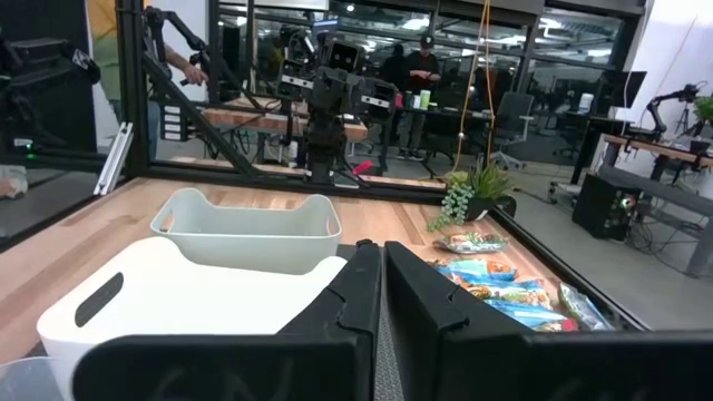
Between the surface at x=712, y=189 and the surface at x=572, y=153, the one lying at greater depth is the surface at x=572, y=153.
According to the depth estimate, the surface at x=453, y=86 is 4.47 meters from the camera.
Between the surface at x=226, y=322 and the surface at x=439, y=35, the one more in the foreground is the surface at x=226, y=322.
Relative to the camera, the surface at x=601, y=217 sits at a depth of 3.09 meters.
